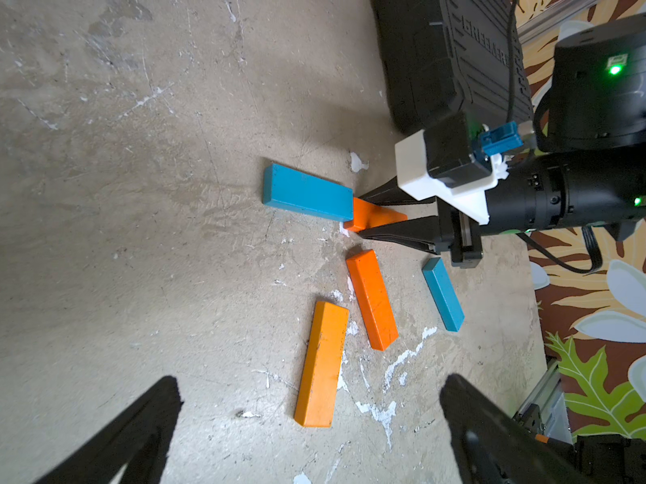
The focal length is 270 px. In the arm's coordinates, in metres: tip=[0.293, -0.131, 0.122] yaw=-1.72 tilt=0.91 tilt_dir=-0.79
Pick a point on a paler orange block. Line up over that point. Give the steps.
Paler orange block: at (321, 365)
Going straight down, the gripper lands at: (213, 349)
Error right in the image ≈ 0.082 m
Error up in the image ≈ -0.018 m
Image right, in the arm's axes = (cos(yaw), sin(yaw)) = (cos(-1.72), sin(-1.72)) = (-0.149, -0.989)
Image up, in the arm's axes = (-sin(yaw), cos(yaw)) = (0.989, -0.149)
Move = error right × image right + error up × image up = 0.082 × (-0.149, -0.989) + (-0.018) × (0.989, -0.149) = (-0.030, -0.078) m
New position = tip + move = (0.293, -0.131) + (-0.030, -0.078) = (0.263, -0.209) m
Length of the move = √((-0.030)² + (-0.078)²) = 0.084 m
Lined up before the move (within 0.02 m)? 0.084 ≥ 0.02, so no
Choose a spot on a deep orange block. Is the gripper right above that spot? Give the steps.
Deep orange block: at (372, 299)
Going straight down, the gripper lands at: (213, 349)
Error right in the image ≈ 0.143 m
Error up in the image ≈ 0.030 m
Image right, in the arm's axes = (cos(yaw), sin(yaw)) = (cos(-1.72), sin(-1.72)) = (-0.149, -0.989)
Image up, in the arm's axes = (-sin(yaw), cos(yaw)) = (0.989, -0.149)
Move = error right × image right + error up × image up = 0.143 × (-0.149, -0.989) + 0.030 × (0.989, -0.149) = (0.008, -0.146) m
New position = tip + move = (0.293, -0.131) + (0.008, -0.146) = (0.301, -0.277) m
Length of the move = √(0.008² + (-0.146)²) = 0.146 m
Lined up (within 0.02 m)? 0.146 ≥ 0.02, so no
